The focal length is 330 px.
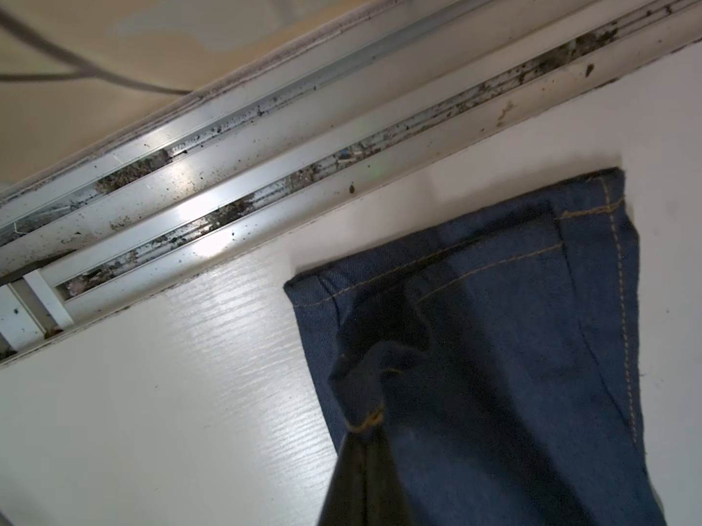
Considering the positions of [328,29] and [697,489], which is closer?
[328,29]

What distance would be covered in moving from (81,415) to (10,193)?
0.123 meters

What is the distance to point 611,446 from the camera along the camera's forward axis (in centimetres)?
16.5

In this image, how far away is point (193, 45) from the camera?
0.135 m

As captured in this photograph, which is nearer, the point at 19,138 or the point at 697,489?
the point at 19,138

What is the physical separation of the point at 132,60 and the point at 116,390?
145 millimetres

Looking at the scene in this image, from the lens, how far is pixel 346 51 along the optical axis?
176 mm

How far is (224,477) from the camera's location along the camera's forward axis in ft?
0.613

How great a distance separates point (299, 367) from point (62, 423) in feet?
0.419

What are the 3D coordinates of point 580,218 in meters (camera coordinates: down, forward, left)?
(-0.019, 0.146, -0.107)

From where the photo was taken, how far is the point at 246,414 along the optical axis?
0.176 m

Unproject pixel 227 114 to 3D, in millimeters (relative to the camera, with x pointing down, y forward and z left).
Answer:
(-77, 184, 68)

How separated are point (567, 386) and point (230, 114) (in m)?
0.224

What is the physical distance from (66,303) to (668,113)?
0.306 m

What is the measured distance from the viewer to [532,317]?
152 millimetres

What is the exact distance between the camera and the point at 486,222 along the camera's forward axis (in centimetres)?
14.9

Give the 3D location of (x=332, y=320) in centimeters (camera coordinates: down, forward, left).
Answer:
(2.6, 15.8, 0.9)

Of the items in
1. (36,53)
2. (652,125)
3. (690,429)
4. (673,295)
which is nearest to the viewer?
(36,53)

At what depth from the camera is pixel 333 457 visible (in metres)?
0.184

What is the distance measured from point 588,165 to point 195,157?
0.202 m

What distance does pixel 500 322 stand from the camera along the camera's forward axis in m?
0.153

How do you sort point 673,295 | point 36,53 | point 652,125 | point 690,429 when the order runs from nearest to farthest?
point 36,53 < point 652,125 < point 673,295 < point 690,429
